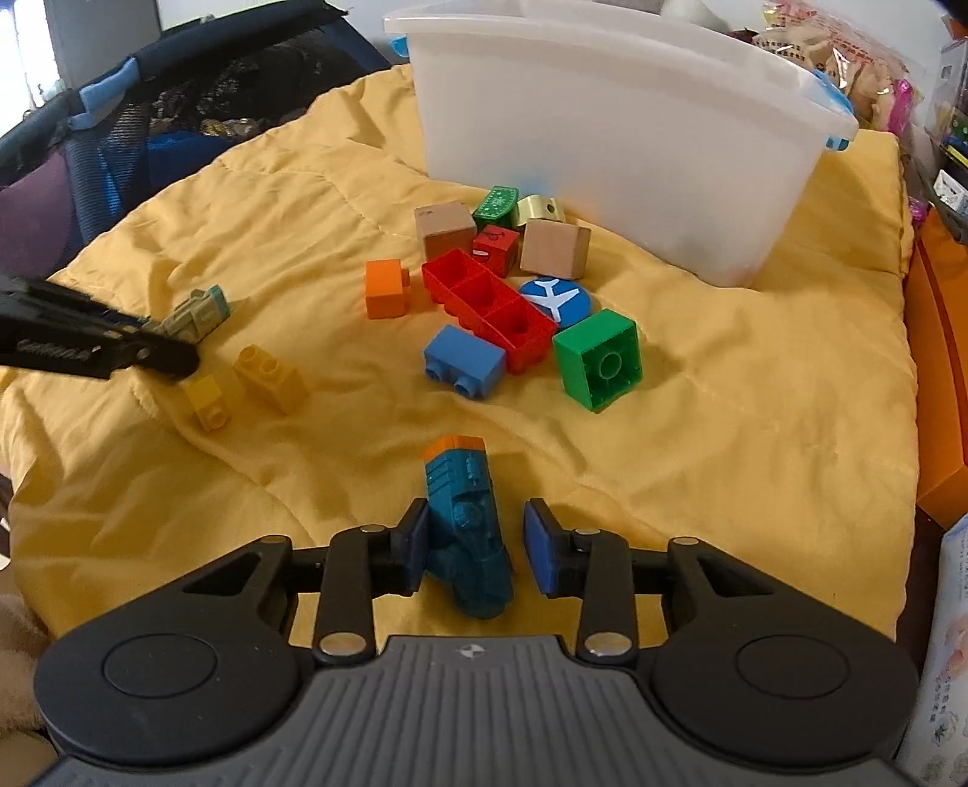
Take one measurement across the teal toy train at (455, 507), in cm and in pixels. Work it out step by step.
Actual span ~ 5.5 cm
Opposite edges: (440, 440), (480, 619)
Apparent span = sqrt((480 - 440)**2 + (619 - 440)**2) = 183 px
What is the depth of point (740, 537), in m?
0.149
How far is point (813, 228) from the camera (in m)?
0.267
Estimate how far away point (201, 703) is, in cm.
3.8
